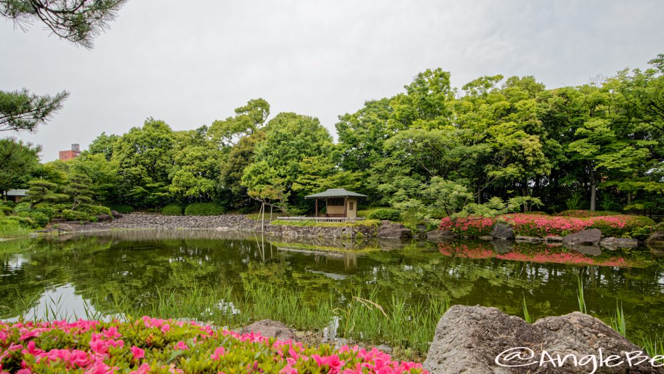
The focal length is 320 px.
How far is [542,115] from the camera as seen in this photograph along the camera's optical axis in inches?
700

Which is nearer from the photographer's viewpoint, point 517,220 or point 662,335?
point 662,335

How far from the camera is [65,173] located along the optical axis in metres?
24.8

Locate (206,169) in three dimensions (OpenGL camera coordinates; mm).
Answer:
(-11655, 1648, -29885)

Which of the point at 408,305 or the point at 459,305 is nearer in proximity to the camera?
the point at 459,305

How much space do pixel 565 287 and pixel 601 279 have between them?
1524 mm

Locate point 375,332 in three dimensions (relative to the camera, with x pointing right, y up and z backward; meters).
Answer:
(0.52, -1.72, -3.86)

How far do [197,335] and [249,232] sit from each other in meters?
20.0

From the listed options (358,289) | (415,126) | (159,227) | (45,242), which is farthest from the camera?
(159,227)

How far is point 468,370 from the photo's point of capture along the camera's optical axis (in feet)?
6.24

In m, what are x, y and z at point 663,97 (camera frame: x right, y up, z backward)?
(15.05, 4.07, -14.39)

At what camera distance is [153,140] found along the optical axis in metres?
31.4

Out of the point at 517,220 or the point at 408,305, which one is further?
the point at 517,220

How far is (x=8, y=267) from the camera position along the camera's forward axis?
8056 millimetres

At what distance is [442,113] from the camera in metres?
21.0

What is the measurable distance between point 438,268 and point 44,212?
21.7 m

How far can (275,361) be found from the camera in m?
1.40

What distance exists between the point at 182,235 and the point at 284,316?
15.9 metres

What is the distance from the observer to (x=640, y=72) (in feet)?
51.6

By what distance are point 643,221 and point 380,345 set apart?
15568 mm

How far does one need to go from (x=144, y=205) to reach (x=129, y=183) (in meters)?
2.89

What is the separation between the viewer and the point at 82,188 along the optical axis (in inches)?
849

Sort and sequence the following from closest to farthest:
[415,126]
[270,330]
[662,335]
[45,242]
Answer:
[270,330], [662,335], [45,242], [415,126]
